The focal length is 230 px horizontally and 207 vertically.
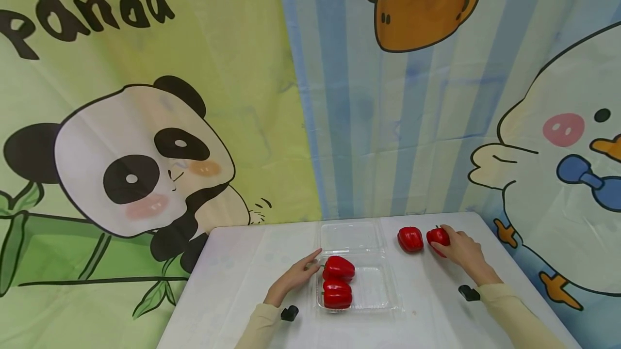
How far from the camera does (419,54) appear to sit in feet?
1.61

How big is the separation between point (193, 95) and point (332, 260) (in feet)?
1.99

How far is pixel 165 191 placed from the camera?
632 mm

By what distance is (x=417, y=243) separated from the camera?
2.253 feet

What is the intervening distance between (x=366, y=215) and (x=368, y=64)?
22.36 inches

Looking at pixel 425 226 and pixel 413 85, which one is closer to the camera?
pixel 413 85

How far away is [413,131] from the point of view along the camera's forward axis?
0.61 m

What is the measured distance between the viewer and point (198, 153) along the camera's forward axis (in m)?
0.67

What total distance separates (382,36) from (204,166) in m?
0.60

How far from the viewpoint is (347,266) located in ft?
2.15

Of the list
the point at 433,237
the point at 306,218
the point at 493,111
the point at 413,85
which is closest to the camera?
the point at 413,85

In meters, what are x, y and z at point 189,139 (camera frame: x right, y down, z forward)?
(-0.352, -0.114, 0.649)

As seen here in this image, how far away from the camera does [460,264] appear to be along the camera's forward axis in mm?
529

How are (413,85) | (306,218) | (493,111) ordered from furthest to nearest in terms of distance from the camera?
(306,218)
(493,111)
(413,85)

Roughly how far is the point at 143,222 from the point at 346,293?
57.4 centimetres

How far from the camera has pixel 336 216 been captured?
85.2 cm

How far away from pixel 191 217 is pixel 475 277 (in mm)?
809

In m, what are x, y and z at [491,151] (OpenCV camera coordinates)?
(0.522, -0.077, 0.664)

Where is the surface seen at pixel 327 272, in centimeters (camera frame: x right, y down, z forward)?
(4.1, 30.7, 64.3)

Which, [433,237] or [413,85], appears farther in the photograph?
[433,237]

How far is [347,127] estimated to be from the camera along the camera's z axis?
1.937 feet

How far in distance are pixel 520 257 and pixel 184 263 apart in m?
1.04
